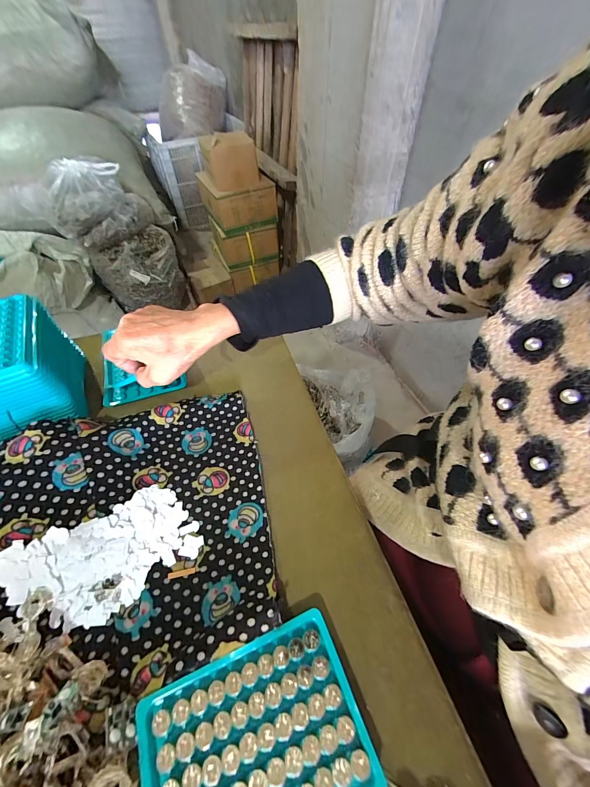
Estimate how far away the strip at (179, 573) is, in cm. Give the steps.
Edge pixels: (167, 576), (195, 570)
Physical size ≈ 2.4 cm
Apparent size = √((195 − 167)² + (576 − 570)²) = 29 px
Focal length ≈ 300 px
Distance from the camera = focal length × physical size / apparent size = 300 × 2.4 / 29 = 24.8 cm
